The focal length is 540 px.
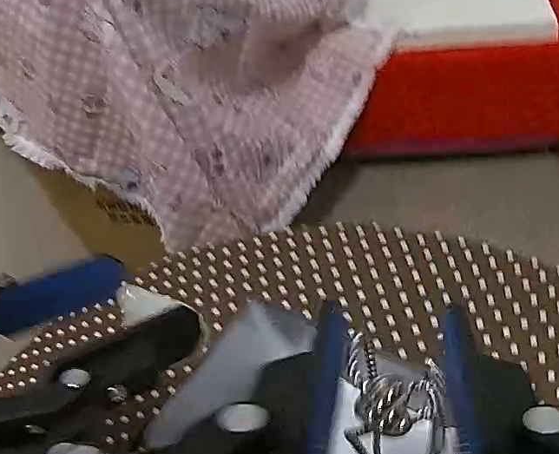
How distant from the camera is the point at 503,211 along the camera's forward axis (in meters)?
1.181

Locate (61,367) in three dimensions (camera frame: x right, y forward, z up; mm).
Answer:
(-59, 131, -37)

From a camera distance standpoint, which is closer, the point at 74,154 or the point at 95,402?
the point at 95,402

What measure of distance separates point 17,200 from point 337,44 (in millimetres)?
786

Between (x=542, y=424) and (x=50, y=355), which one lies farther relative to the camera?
(x=50, y=355)

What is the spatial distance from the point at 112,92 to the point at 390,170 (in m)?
0.803

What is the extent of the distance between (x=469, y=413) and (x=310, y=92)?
1.121m

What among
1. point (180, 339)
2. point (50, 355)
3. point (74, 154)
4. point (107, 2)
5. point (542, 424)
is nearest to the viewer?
point (542, 424)

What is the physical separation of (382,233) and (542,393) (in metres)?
0.150

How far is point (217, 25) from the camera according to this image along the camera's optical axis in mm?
867

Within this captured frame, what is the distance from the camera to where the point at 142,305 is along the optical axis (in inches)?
7.40

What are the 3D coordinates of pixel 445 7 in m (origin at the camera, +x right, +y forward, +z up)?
(0.377, 1.139, 0.517)

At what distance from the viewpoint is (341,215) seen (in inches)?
51.93

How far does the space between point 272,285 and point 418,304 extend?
9.7 cm

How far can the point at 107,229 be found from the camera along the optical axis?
3.833 ft

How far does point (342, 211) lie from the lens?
1.327 m

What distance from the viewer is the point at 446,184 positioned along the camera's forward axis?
128.4 centimetres

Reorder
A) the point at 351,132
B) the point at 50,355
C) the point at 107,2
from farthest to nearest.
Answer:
the point at 351,132 → the point at 107,2 → the point at 50,355

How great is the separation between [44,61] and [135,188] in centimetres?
29.0

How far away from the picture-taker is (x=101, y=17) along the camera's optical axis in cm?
69.6

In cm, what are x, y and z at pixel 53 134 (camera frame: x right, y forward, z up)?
(-41.2, 89.3, 15.5)

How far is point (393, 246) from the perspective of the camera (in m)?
0.339

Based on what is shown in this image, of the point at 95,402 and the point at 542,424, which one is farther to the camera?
the point at 95,402
